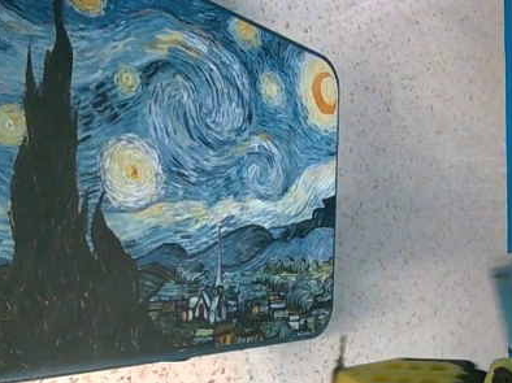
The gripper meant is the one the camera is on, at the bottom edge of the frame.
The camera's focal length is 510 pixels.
Question: What would it take, sideways and vertically, for the arm to point at the painting-print box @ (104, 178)?
Answer: The horizontal and vertical correction to target the painting-print box is 39mm left and 8mm up.

Question: Estimate depth: the painting-print box.
Answer: The camera is separated from the painting-print box by 154mm.

